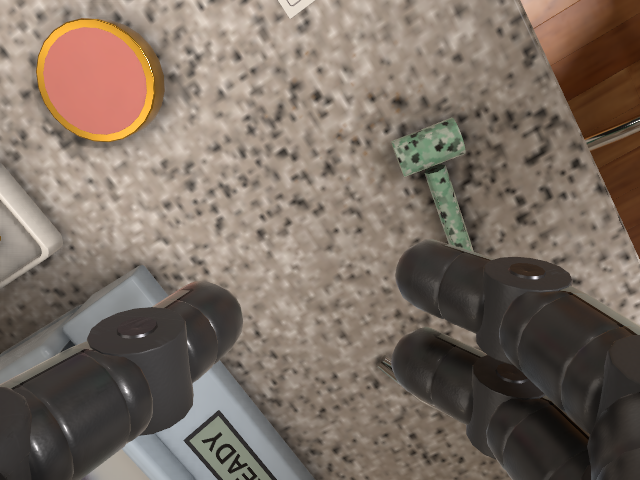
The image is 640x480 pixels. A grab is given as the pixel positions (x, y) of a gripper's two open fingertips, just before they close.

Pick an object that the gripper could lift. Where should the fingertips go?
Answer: [[83, 3], [126, 151]]

